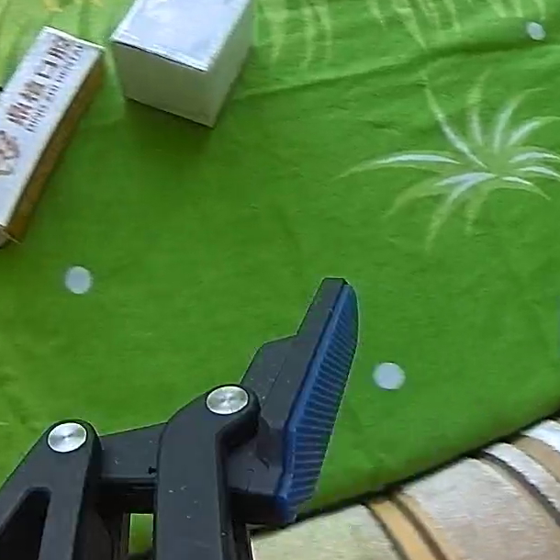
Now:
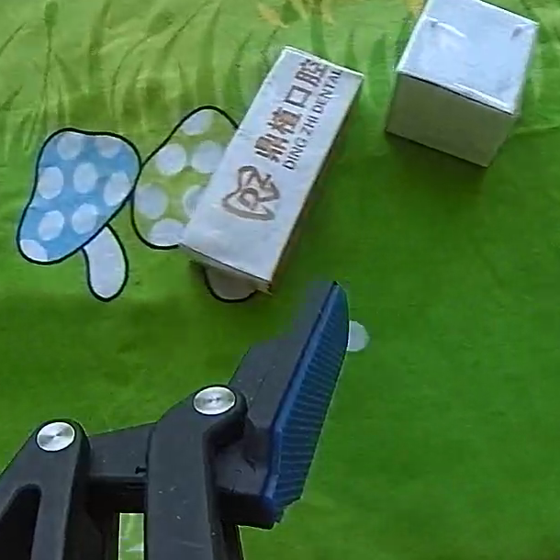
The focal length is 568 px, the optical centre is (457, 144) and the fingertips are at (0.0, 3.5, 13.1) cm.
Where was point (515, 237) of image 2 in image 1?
[234, 192]
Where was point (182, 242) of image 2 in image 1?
out of view
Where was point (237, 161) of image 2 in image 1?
out of view
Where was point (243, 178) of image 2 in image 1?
out of view
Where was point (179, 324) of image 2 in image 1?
out of view
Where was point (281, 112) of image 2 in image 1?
[31, 83]
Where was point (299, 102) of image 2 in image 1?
[47, 74]
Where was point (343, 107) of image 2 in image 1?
[81, 77]
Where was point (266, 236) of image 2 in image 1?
[6, 189]
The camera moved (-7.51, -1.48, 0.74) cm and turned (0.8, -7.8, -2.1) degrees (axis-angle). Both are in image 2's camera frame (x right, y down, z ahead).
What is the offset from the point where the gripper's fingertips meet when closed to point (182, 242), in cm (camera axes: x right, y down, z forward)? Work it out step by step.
Match in image 1: out of view, so can't triangulate
Depth by eye: about 15.0 cm
Right of the camera: about -8.0 cm
Down from the camera: about 2.9 cm
Offset = (right, down, depth) - fingertips = (-8.0, 2.9, 15.0) - (0.0, 3.5, 13.1) = (-8.0, -0.6, 1.9) cm
Between the fingers? no
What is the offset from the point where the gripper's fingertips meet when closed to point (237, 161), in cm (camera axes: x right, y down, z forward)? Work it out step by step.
Match in image 1: out of view, so can't triangulate
Depth by eye: about 16.6 cm
Right of the camera: about -6.8 cm
Down from the camera: about 0.5 cm
Offset = (right, down, depth) - fingertips = (-6.8, 0.5, 16.6) - (0.0, 3.5, 13.1) = (-6.8, -3.0, 3.5) cm
Between the fingers? no
